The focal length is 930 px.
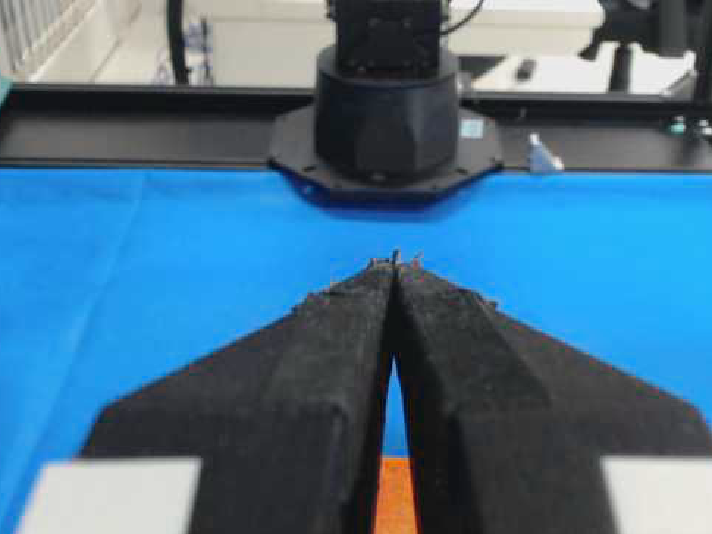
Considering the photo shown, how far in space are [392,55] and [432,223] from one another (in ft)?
0.46

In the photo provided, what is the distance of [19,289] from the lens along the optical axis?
2.218 feet

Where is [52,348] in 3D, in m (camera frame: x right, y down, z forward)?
(-0.200, 0.054, 0.616)

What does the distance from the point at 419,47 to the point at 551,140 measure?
0.24 metres

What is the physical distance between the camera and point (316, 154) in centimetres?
81.8

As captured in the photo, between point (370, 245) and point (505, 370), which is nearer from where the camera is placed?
point (505, 370)

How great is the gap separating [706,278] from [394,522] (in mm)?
351

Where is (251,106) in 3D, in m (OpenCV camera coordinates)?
(-0.107, -0.166, 0.960)

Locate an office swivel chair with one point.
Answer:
(673,9)

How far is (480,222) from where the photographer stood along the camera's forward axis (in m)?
0.76

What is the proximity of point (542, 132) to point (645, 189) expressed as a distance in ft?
0.47

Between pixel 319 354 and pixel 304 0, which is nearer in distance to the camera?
pixel 319 354

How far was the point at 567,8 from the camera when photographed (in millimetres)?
1346

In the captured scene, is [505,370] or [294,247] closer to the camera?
[505,370]

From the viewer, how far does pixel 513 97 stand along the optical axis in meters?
0.95

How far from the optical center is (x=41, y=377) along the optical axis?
1.934 ft

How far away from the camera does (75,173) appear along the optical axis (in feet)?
2.75

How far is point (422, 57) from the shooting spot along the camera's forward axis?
0.73 metres
